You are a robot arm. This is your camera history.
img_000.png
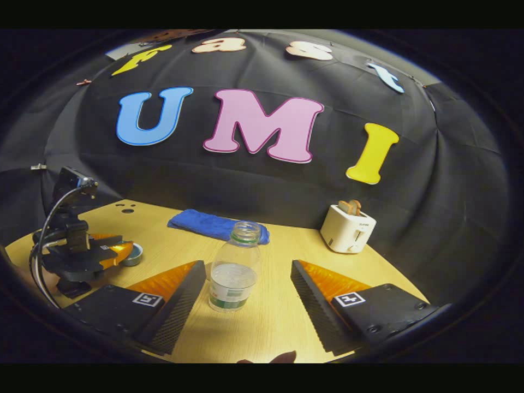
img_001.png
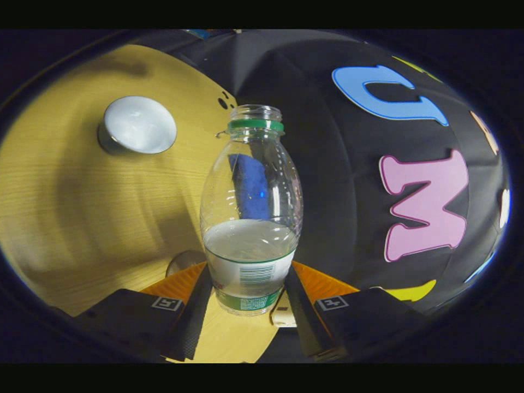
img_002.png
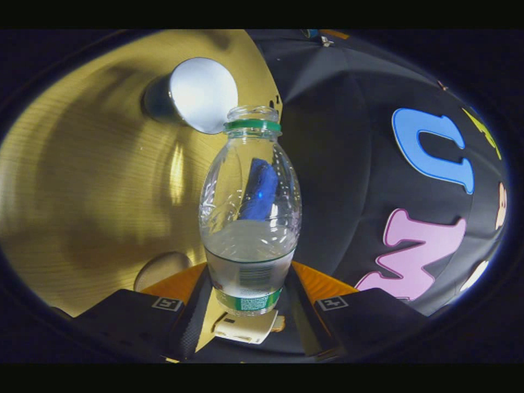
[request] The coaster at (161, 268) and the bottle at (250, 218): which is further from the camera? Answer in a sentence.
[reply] The coaster is further away.
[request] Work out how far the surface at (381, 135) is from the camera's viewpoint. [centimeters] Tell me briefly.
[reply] Close to 36.2 centimeters.
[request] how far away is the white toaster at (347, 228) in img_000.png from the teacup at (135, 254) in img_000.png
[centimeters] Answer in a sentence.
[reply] I'd say 59.1 centimeters.
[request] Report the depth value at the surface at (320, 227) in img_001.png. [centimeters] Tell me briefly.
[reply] 49.2 centimeters.
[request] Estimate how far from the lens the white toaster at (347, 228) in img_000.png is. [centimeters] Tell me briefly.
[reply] About 49.9 centimeters from the camera.
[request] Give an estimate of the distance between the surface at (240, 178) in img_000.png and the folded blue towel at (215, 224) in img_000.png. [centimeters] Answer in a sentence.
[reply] They're about 21.3 centimeters apart.
